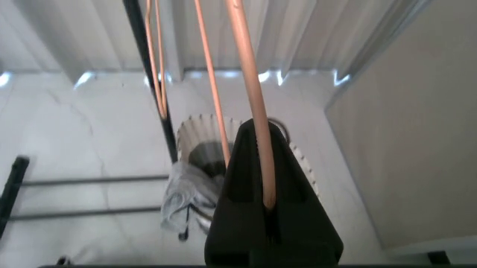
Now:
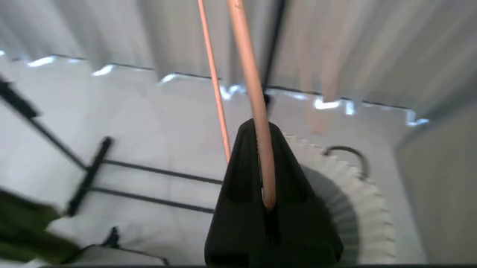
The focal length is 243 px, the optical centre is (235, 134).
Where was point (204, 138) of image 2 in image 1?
[136, 136]
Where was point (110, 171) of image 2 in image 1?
[32, 194]
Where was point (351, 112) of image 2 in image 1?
[281, 81]
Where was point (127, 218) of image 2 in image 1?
[63, 240]
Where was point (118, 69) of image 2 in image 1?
[20, 78]
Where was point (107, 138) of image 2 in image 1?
[20, 159]
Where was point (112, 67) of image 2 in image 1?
[9, 75]
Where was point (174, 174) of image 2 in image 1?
[108, 181]
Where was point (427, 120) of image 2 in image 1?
[348, 77]
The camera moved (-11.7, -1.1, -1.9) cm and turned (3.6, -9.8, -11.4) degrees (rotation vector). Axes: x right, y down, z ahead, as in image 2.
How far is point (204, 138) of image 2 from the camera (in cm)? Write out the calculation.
Match in image 1: (136, 136)
Lens distortion: small
Corrected for the turn = (136, 136) rotated by (-3.6, 9.8, 11.4) degrees = (181, 136)
Parallax in x = 181 − 204 = -23 px
Pixels from centre = 181 − 235 = -54 px
Depth = (focal length × move right − pixels from centre × move ahead) / parallax = (243 × (-11.7) − (-54) × (-1.9)) / (-23) = (-2843.1 − 102.6) / (-23) = -2945.7 / (-23) = 128.1 cm
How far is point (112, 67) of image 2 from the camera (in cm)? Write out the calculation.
Match in image 1: (9, 75)
Lens distortion: small
Corrected for the turn = (9, 75) rotated by (-3.6, 9.8, 11.4) degrees = (91, 63)
Parallax in x = 91 − 112 = -21 px
Pixels from centre = 91 − 235 = -144 px
Depth = (focal length × move right − pixels from centre × move ahead) / parallax = (243 × (-11.7) − (-144) × (-1.9)) / (-21) = (-2843.1 − 273.6) / (-21) = -3116.7 / (-21) = 148.4 cm
